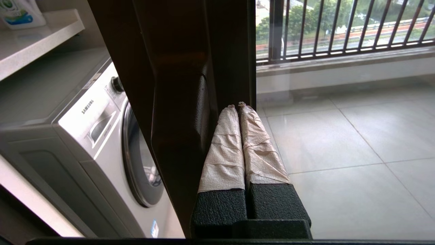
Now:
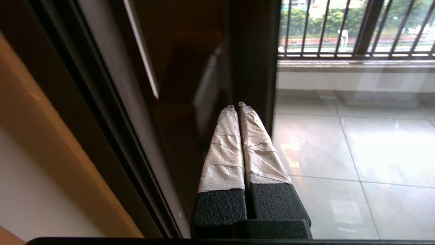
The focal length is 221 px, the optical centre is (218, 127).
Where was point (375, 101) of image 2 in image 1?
[301, 97]
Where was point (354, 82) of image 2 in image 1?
[282, 83]
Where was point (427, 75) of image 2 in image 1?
[337, 70]
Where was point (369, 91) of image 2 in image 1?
[296, 89]
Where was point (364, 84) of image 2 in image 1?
[290, 83]
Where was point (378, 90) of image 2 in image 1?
[303, 87]
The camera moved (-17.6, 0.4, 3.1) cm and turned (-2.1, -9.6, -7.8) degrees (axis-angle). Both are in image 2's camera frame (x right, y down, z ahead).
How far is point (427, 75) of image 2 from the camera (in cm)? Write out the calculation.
Same point in image 1: (337, 70)
Lens distortion: small
With the camera's turn undone = (337, 70) rotated by (2.1, 9.6, 7.8) degrees = (400, 76)
Disparity in x = 400 - 427 = -27 px
Pixels from centre = 400 - 218 = 182 px
Depth = (focal length * move right - pixels from centre * move ahead) / disparity = (221 * (-17.6) - 182 * 3.1) / (-27) = (-3889.6 - 564.2) / (-27) = -4453.8 / (-27) = 165.0 cm
